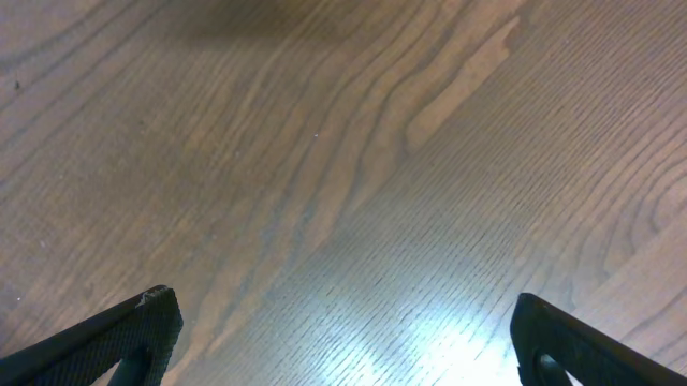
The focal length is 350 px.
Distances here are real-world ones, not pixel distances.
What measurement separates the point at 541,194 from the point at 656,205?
3.61 inches

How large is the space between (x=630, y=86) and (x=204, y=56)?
0.319 m

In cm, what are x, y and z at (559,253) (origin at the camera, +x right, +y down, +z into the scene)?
(17.2, 4.9, 27.1)

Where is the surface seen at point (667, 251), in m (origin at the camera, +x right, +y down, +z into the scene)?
(0.257, 0.047, 0.272)

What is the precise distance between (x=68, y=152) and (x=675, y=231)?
47.1cm

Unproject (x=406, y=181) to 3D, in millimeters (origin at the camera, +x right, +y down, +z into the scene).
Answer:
(50, -7, 264)

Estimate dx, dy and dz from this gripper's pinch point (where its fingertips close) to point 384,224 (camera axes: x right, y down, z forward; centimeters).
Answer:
(3.4, -1.0, 17.2)

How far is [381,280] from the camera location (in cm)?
27.1

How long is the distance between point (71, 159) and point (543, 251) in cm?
36.8

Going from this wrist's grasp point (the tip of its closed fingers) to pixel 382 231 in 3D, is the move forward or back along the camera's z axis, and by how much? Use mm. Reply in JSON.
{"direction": "forward", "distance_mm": 173}

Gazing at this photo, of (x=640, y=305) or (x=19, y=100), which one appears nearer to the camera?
(x=19, y=100)

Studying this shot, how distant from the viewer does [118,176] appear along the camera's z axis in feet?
0.856

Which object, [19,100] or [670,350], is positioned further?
[670,350]

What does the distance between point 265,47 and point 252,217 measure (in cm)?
12.6

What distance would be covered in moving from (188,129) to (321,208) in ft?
0.379

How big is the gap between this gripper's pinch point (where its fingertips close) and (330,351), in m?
0.203

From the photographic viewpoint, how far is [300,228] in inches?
10.49

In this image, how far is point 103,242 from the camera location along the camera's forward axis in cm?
26.6

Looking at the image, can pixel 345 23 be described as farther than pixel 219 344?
No

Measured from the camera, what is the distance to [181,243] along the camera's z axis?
0.267 meters

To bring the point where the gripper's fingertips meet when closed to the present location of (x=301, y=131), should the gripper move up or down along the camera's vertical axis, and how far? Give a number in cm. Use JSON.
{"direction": "up", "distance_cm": 8.0}

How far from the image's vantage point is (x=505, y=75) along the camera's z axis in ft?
0.845

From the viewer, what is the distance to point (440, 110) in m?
0.259

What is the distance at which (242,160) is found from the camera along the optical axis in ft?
0.857

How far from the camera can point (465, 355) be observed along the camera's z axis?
0.278 m
